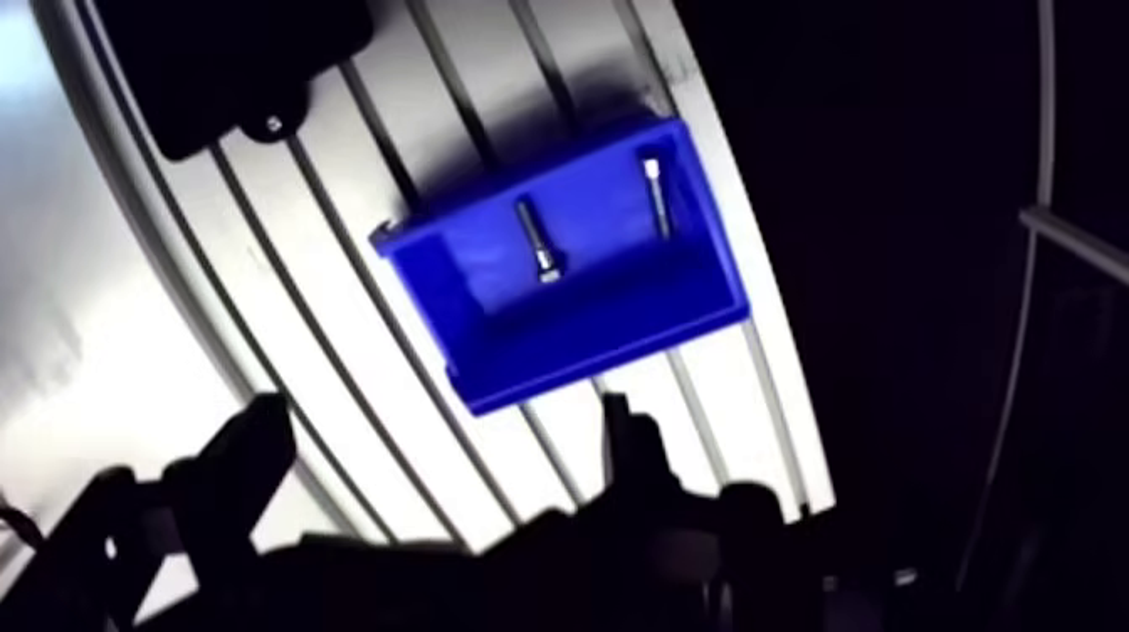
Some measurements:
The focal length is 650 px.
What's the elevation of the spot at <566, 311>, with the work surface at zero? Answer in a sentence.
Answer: Its height is 1.5 cm.
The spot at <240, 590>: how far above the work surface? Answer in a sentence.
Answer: Its height is 29.5 cm.
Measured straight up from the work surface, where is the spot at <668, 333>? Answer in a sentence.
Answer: It's 7.2 cm up.
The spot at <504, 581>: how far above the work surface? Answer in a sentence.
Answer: It's 28.8 cm up.
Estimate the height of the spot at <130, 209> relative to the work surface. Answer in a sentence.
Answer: It's 0.0 cm up.
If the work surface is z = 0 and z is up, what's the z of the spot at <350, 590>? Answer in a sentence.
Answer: Its height is 28.9 cm.
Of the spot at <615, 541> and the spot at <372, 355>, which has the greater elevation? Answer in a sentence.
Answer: It's the spot at <615, 541>.
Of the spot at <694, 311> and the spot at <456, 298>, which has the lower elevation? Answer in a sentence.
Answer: It's the spot at <456, 298>.
